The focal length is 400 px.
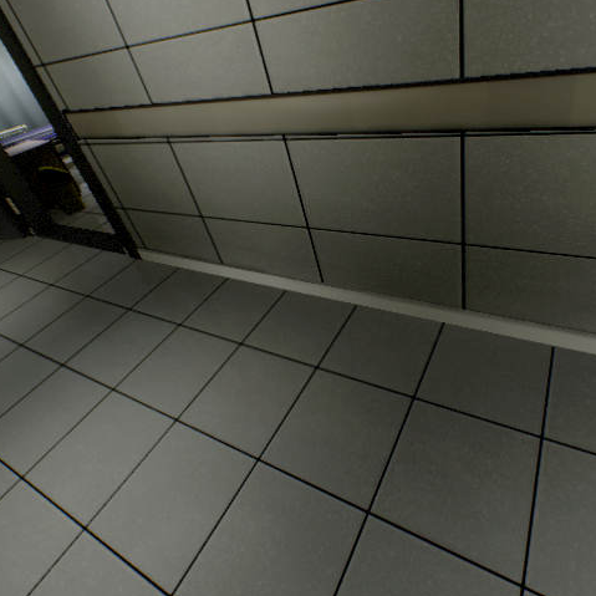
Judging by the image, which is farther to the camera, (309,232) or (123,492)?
(309,232)

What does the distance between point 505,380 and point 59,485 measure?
2.00 m

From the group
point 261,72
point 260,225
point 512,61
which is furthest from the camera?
point 260,225

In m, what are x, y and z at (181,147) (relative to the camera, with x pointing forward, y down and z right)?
(2.24, -0.86, -0.65)

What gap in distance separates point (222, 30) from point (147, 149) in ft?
3.32

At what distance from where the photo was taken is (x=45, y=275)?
3.54 m

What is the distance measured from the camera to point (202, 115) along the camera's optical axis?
1.93m

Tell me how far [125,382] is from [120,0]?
6.22 feet

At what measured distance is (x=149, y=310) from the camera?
2.77 meters

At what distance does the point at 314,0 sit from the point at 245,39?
1.20 ft

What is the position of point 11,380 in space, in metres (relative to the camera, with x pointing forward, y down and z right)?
(2.57, 0.47, -1.68)

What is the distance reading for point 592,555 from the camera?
121 cm

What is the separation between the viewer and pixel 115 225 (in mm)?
3209

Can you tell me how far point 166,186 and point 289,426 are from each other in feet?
5.49

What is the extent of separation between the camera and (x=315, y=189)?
6.31 ft

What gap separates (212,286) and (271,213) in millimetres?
839

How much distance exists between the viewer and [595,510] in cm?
128

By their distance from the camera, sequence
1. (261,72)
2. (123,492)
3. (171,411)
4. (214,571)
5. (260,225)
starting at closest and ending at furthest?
(214,571), (261,72), (123,492), (171,411), (260,225)

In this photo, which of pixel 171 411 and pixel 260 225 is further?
pixel 260 225

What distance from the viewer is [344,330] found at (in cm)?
217

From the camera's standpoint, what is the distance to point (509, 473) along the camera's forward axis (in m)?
1.43

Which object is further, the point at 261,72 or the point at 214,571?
the point at 261,72

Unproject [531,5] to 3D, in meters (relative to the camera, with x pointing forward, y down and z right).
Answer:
(1.03, -0.85, 0.68)
